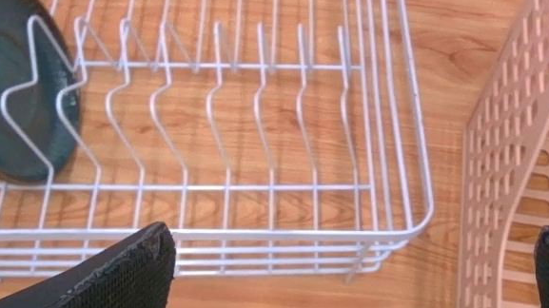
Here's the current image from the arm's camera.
(1) Work out how far the spot at pixel (125,246) is from the camera's viewpoint. Answer in a sentence.
Solution: Along the camera's viewing axis, the spot at pixel (125,246) is 13.0 cm out.
(2) Estimate, in the real 3D scene, the distance from the spot at pixel (506,212) to the spot at pixel (249,160). Answer in a sentence.
Solution: In the real scene, the spot at pixel (506,212) and the spot at pixel (249,160) are separated by 20.9 cm, point to point.
(3) In this picture, how far from the camera is the spot at pixel (9,155)? Answer in a sentence.
Solution: The spot at pixel (9,155) is at a depth of 42.0 cm.
(4) Who's closer to the camera, the spot at pixel (249,160) or the spot at pixel (392,20)? Answer in a sentence.
Solution: Between the spot at pixel (392,20) and the spot at pixel (249,160), the nearer to the camera turns out to be the spot at pixel (249,160).
(5) Between the spot at pixel (423,53) and the spot at pixel (506,212), which is at greater depth? Answer in a sentence.
Solution: Out of the spot at pixel (423,53) and the spot at pixel (506,212), the one further from the camera is the spot at pixel (423,53).
(6) How far does the spot at pixel (217,61) lie from the point of view of this shot? Answer in a sentence.
Solution: The spot at pixel (217,61) has a depth from the camera of 52.8 cm.
(7) what's the real distance the spot at pixel (9,155) to the spot at pixel (392,20)
Answer in a sentence.
Solution: The vector from the spot at pixel (9,155) to the spot at pixel (392,20) has a length of 33.5 cm.
(8) Can you estimate how far the spot at pixel (217,61) is from the spot at pixel (423,53)? Answer in a sentence.
Solution: A straight line from the spot at pixel (423,53) to the spot at pixel (217,61) would be 18.0 cm long.
